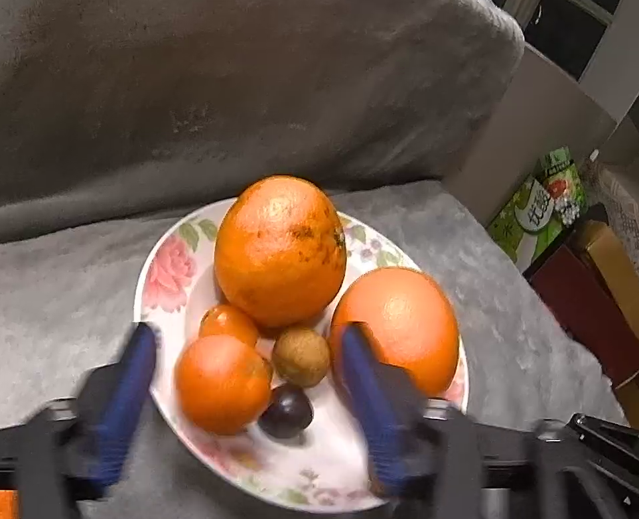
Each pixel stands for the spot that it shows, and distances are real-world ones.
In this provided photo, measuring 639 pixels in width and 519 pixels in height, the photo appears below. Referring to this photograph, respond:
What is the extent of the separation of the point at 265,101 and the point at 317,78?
0.037m

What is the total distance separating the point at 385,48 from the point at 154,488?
0.922 feet

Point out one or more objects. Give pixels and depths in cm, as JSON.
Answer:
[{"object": "flowered white plate", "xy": [150, 275], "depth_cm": 17.1}, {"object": "blanket-covered backrest", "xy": [57, 49], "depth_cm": 12.4}, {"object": "small kiwi", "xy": [301, 356], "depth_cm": 18.4}, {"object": "stemmed mandarin", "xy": [220, 381], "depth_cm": 12.9}]

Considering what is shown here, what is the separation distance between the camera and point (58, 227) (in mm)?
198

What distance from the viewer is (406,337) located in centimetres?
17.4

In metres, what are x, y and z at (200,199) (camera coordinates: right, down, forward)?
(-0.078, -0.039, 0.258)

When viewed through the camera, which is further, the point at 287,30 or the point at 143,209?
the point at 143,209

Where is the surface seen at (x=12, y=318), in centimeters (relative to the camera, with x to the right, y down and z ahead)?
(-14.1, 3.2, 15.0)

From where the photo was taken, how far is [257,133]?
0.246 m

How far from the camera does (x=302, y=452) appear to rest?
169 millimetres

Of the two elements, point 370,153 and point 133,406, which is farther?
point 370,153

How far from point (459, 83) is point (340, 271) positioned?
23.2 cm

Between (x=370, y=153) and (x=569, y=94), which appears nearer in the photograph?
(x=370, y=153)

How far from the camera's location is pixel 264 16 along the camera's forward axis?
0.179 meters

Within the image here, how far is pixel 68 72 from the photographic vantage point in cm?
13.7

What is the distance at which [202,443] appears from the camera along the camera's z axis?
0.134 m

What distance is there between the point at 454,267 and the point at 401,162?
10.6 centimetres

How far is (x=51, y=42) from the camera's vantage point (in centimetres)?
12.0
